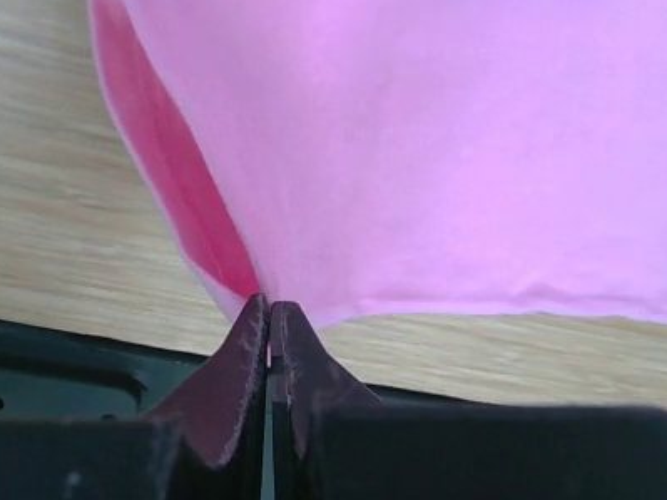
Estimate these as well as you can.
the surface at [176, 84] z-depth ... 20.0 cm
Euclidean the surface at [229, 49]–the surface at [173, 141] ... 3.4 cm
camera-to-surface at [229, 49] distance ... 19.9 cm
